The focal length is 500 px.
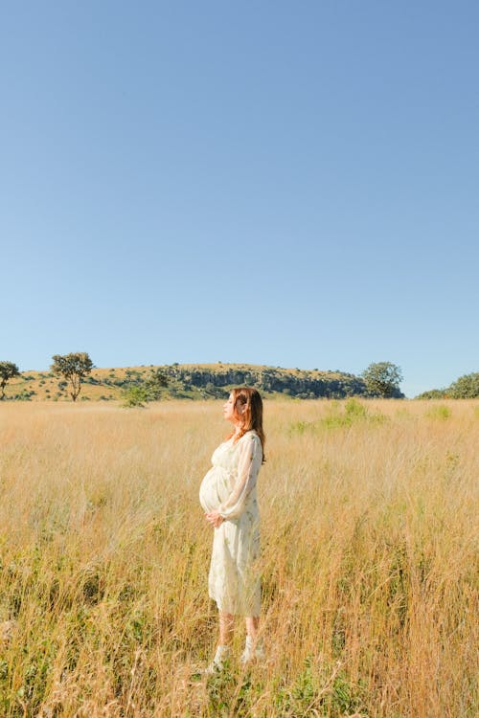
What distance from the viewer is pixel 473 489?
19.1 feet

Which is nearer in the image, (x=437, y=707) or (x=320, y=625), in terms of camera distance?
(x=437, y=707)

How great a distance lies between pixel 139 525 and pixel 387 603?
2.58 meters

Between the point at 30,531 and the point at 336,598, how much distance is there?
3.11 metres

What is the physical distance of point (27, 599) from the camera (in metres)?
3.62

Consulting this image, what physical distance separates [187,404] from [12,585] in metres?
27.9

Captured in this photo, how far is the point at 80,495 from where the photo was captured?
237 inches

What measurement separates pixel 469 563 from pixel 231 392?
2558 mm

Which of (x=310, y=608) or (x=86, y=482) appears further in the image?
(x=86, y=482)

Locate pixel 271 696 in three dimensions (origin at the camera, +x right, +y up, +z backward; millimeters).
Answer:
(159, -1675, -2455)

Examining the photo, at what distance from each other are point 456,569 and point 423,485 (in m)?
2.15

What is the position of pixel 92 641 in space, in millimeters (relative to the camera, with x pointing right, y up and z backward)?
(-866, -1666, -2914)

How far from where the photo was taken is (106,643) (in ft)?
9.69

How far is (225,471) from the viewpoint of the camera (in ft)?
10.9

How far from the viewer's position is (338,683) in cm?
249

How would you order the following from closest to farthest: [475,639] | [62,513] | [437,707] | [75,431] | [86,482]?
[437,707] → [475,639] → [62,513] → [86,482] → [75,431]

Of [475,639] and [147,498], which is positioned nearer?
[475,639]

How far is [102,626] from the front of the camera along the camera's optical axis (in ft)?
9.87

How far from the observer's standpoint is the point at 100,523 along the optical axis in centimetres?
530

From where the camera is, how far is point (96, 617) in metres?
3.19

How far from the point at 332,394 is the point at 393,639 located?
17.4m

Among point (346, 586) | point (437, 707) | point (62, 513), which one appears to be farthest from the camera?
point (62, 513)

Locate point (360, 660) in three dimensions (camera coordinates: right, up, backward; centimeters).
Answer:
(73, -182, -299)
